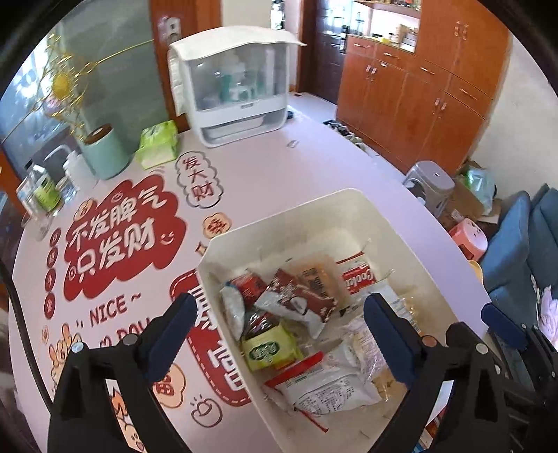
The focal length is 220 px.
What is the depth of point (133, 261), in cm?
31.4
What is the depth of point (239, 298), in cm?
23.2
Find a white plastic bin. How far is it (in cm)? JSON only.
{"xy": [341, 224], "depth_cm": 34.1}
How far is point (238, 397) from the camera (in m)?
0.21
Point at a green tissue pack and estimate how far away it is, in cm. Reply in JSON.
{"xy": [159, 139], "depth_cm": 42.4}
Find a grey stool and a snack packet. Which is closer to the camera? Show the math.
Grey stool: at (427, 181), depth ≈ 97.9 cm
Snack packet: at (285, 298), depth ≈ 23.3 cm
Comparison: 23.3 < 97.9
Closer to the camera: snack packet
